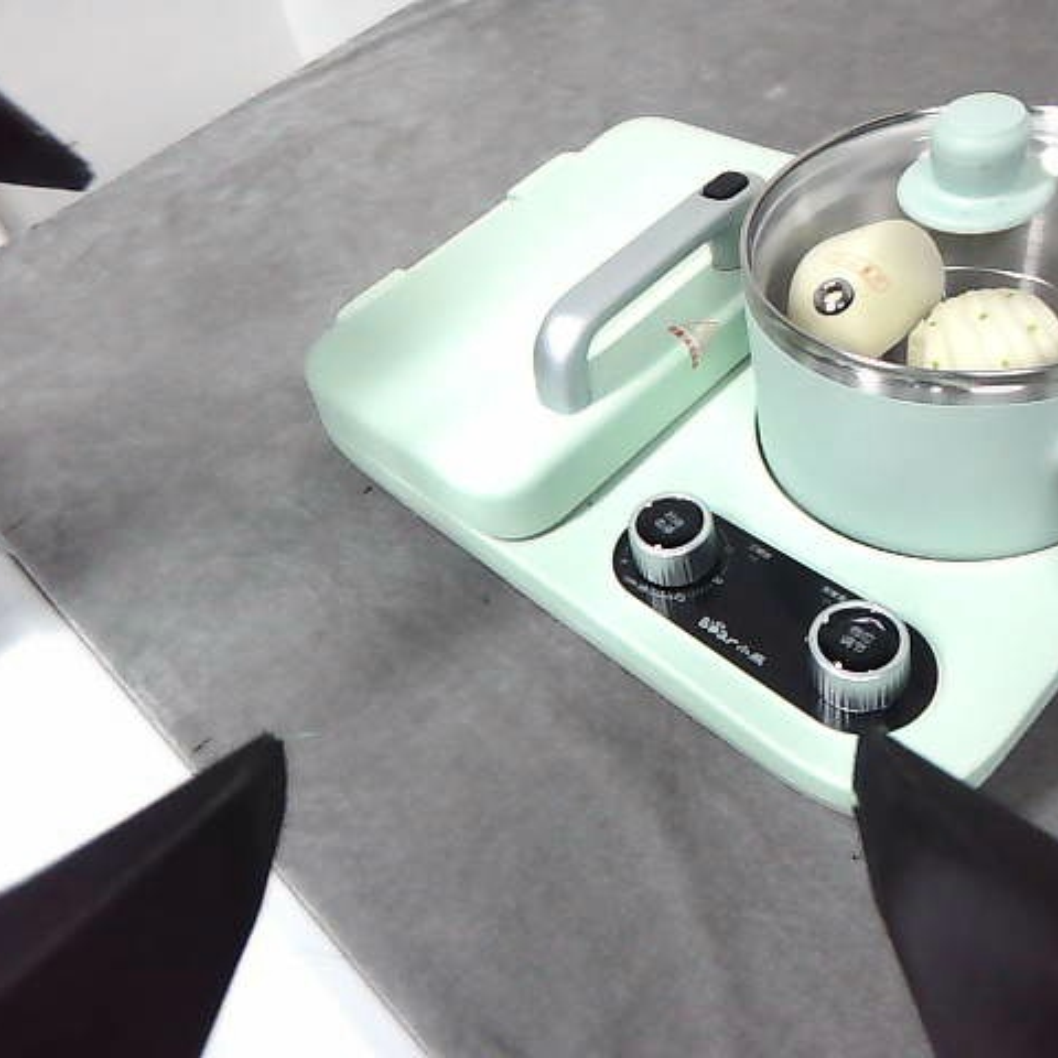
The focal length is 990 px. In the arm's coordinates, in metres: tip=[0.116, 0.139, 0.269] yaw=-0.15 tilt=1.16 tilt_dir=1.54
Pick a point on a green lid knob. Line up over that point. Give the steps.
Green lid knob: pixel (979, 181)
Spot straight below the gripper: below the picture
Error right in the picture ≈ 0.114 m
Error up in the picture ≈ 0.235 m
Picture right, in the arm's axes = (cos(yaw), sin(yaw)) = (cos(-0.15), sin(-0.15)) = (0.989, -0.149)
Picture up, in the arm's axes = (-sin(yaw), cos(yaw)) = (0.149, 0.989)
Move = error right * picture right + error up * picture up = 0.114 * (0.989, -0.149) + 0.235 * (0.149, 0.989) = (0.148, 0.215) m
New position = tip + move = (0.116, 0.139) + (0.148, 0.215) = (0.264, 0.354) m
Length of the move = sqrt(0.148^2 + 0.215^2) = 0.261 m
Already lined up (within 0.02 m)? 0.261 >= 0.02, so no
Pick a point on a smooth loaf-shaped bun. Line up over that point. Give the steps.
Smooth loaf-shaped bun: pixel (867, 285)
Spot straight below the gripper: below the picture
Error right in the picture ≈ 0.082 m
Error up in the picture ≈ 0.249 m
Picture right, in the arm's axes = (cos(yaw), sin(yaw)) = (cos(-0.15), sin(-0.15)) = (0.989, -0.149)
Picture up, in the arm's axes = (-sin(yaw), cos(yaw)) = (0.149, 0.989)
Move = error right * picture right + error up * picture up = 0.082 * (0.989, -0.149) + 0.249 * (0.149, 0.989) = (0.118, 0.234) m
New position = tip + move = (0.116, 0.139) + (0.118, 0.234) = (0.234, 0.373) m
Length of the move = sqrt(0.118^2 + 0.234^2) = 0.262 m
Already lined up (within 0.02 m)? 0.262 >= 0.02, so no
